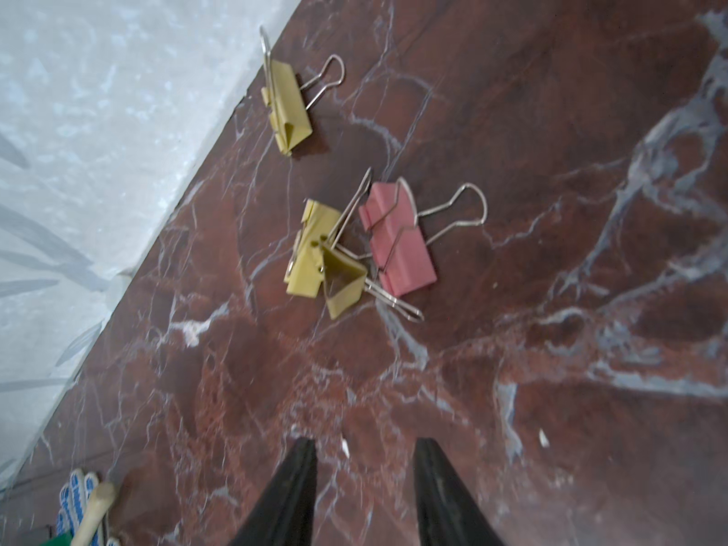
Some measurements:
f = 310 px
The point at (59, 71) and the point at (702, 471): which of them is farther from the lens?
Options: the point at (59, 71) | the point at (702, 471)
the point at (59, 71)
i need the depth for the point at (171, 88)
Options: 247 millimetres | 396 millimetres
247 millimetres
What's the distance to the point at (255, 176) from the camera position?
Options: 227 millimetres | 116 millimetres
227 millimetres
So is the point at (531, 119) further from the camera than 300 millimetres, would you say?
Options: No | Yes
No
